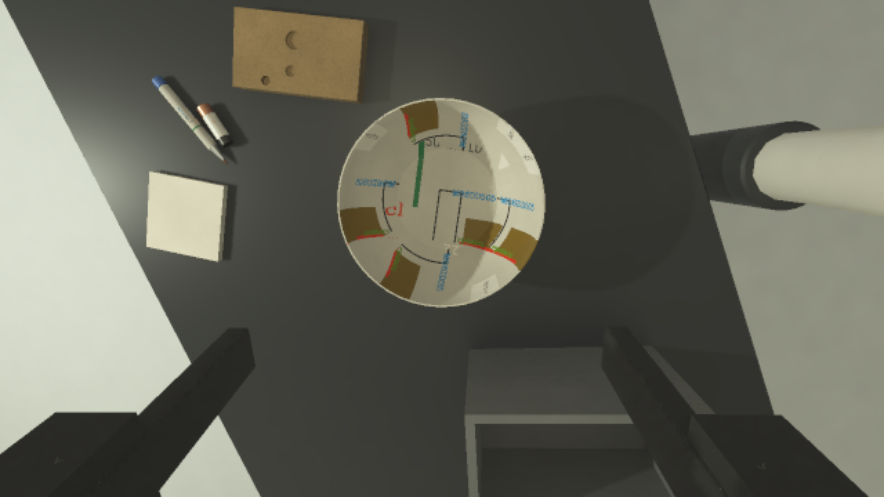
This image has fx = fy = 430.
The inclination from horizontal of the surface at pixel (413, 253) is 50°.
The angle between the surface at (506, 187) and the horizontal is 49°.
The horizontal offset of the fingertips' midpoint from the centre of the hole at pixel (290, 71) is 9.7 inches.
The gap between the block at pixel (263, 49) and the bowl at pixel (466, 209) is 2.3 inches.
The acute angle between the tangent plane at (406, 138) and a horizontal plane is 56°.
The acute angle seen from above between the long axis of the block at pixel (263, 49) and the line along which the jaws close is 8°.
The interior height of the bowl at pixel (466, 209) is 3.5 inches.
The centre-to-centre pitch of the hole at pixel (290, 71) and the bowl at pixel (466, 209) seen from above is 8.6 inches.
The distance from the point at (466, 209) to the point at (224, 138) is 11.4 inches.
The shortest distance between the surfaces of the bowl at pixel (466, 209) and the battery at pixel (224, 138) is 6.7 inches.
